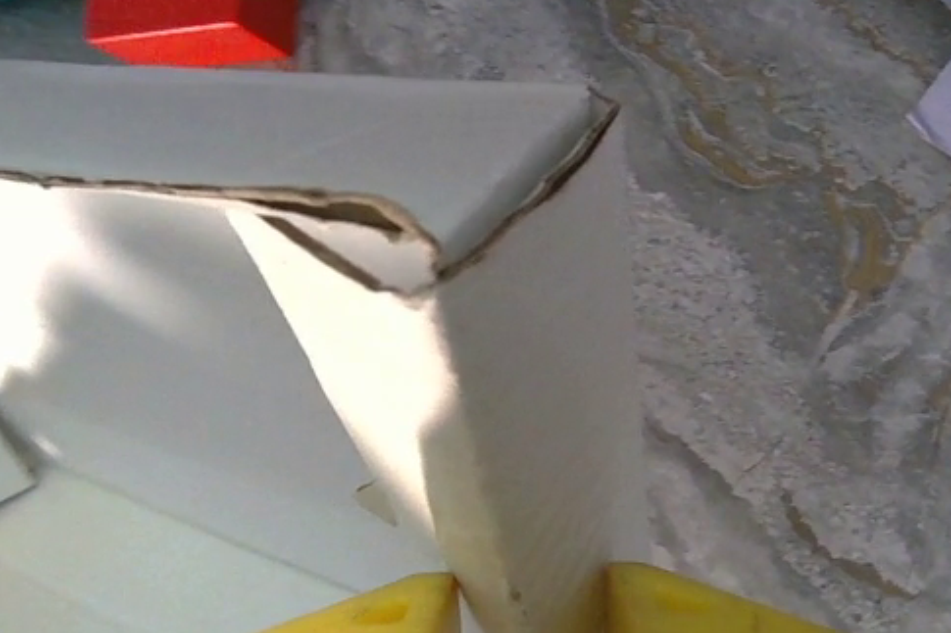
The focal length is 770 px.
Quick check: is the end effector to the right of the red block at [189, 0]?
Yes.
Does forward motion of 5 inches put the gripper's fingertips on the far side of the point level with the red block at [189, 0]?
No.
